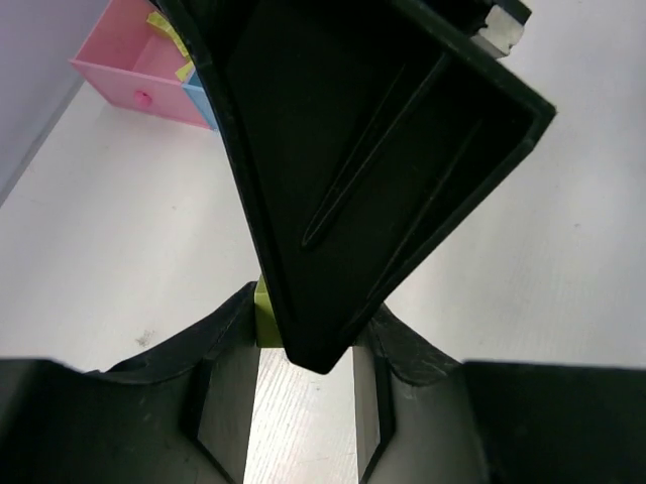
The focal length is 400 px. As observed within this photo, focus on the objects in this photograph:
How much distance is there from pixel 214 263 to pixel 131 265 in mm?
92

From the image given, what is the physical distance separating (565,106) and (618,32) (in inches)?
4.31

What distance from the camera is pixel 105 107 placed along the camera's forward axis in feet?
1.612

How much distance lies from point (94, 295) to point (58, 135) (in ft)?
0.747

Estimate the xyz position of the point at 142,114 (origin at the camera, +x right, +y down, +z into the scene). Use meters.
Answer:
(-0.215, -0.164, 0.478)

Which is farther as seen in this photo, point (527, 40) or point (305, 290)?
point (527, 40)

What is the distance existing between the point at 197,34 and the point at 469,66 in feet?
0.156

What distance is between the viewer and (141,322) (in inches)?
15.34

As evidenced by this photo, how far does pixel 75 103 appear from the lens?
50.3 centimetres

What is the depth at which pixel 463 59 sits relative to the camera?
0.226ft

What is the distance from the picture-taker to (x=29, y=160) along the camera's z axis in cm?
48.7

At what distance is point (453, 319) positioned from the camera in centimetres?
34.7

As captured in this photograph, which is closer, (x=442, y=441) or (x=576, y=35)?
(x=442, y=441)

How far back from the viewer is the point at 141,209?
43.3cm

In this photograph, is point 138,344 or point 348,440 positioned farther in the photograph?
point 138,344

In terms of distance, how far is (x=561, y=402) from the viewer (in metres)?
0.032

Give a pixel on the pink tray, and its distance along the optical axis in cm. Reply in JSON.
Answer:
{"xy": [121, 76], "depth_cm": 40.9}

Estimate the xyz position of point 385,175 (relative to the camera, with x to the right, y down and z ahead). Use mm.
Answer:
(14, -15, 82)
